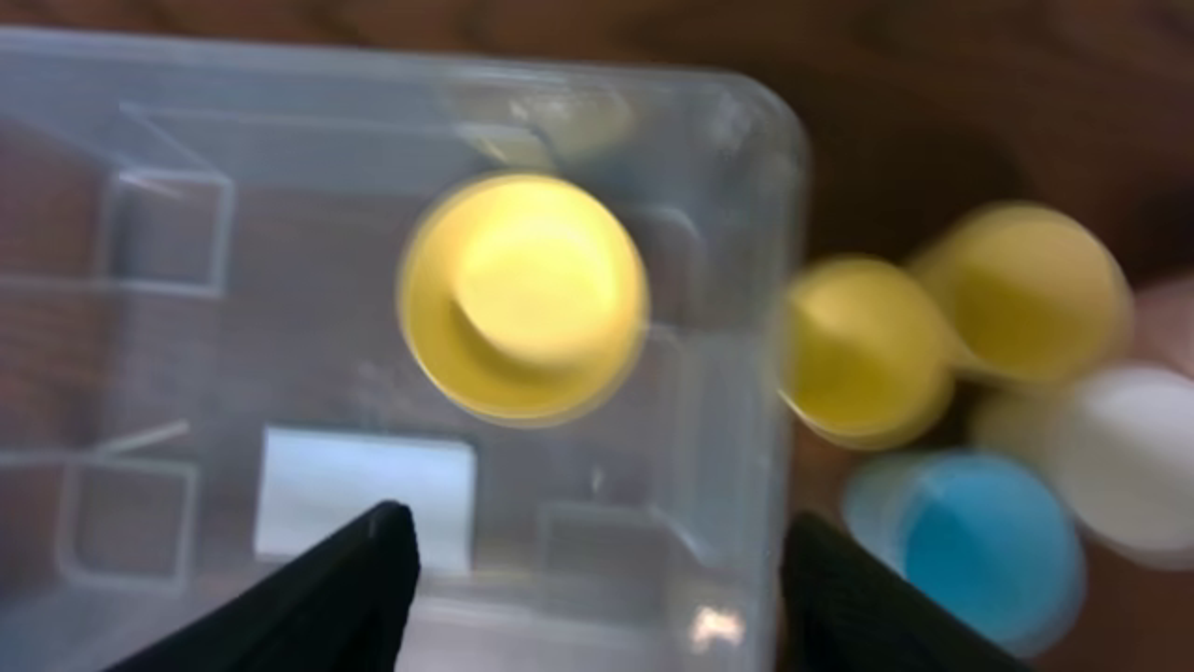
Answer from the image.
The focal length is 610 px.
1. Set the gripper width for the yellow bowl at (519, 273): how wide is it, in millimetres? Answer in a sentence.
The breadth of the yellow bowl at (519, 273) is about 125 mm.
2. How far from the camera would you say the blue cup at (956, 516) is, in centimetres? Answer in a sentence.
The blue cup at (956, 516) appears at a camera distance of 27.1 cm.
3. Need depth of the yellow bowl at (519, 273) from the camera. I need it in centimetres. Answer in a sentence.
Along the camera's viewing axis, the yellow bowl at (519, 273) is 33.2 cm out.
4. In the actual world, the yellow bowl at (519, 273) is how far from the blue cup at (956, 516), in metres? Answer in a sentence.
The vector from the yellow bowl at (519, 273) to the blue cup at (956, 516) has a length of 0.242 m.
